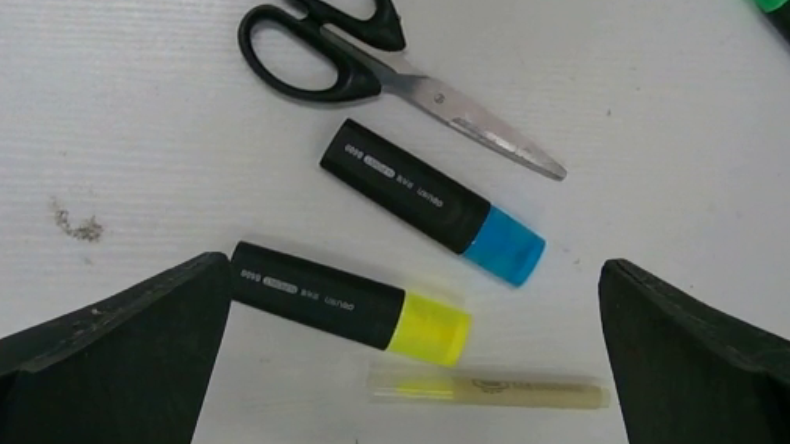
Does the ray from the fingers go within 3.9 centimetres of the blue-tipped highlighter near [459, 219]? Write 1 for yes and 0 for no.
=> 0
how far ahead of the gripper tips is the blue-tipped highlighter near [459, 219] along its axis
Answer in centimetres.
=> Depth-wise, along the approach, the blue-tipped highlighter near [459, 219] lies in front of the fingers by 7.8 centimetres.
